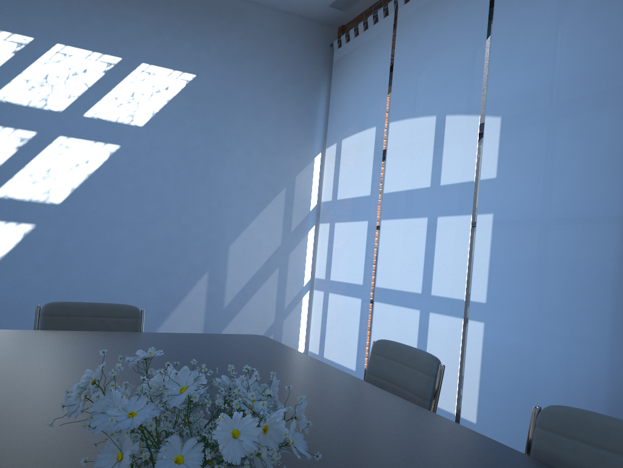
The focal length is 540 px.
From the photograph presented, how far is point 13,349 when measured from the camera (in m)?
2.10

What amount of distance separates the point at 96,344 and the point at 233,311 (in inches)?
138

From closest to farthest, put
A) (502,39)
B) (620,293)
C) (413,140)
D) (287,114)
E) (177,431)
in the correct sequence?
1. (177,431)
2. (620,293)
3. (502,39)
4. (413,140)
5. (287,114)

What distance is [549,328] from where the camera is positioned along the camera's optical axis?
324cm

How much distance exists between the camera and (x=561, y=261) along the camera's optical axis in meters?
3.20

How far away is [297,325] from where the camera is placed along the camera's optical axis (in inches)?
244

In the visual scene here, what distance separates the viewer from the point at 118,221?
5323 mm

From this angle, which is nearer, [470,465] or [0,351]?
[470,465]

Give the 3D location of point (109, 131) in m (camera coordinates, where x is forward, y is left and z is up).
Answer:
(5.26, 1.97, 1.21)

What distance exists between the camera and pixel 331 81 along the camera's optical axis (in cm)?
629

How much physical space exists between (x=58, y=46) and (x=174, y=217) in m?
1.90

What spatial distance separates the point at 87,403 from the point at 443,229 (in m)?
3.22

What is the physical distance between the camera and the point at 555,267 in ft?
10.6

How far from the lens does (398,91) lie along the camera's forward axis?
492 centimetres

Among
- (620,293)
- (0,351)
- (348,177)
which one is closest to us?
(0,351)

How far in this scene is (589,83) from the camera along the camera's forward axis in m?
3.13

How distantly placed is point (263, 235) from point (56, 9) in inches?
115

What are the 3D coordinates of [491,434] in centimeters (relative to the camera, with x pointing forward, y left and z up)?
(358, -120, -118)

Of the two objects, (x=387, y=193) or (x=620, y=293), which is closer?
(x=620, y=293)

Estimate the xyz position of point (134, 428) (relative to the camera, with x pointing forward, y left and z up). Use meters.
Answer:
(0.64, 0.21, -0.20)

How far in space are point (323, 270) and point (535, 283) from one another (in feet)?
9.54

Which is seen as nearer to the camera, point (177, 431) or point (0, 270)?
point (177, 431)

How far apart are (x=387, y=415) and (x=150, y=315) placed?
169 inches
